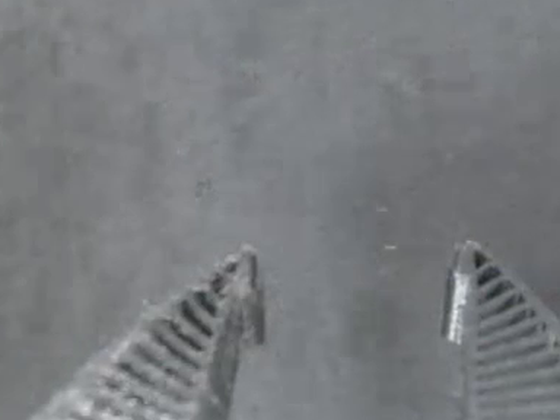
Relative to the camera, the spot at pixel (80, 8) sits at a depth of 6 inches.
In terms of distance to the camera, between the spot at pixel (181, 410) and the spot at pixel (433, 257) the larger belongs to the spot at pixel (433, 257).
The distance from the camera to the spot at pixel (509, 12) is 5 inches.
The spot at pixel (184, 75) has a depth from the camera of 6 inches.
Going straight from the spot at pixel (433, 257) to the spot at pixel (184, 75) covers 3 inches.
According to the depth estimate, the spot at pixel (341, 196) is 6 inches from the camera.
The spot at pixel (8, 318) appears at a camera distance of 6 inches.
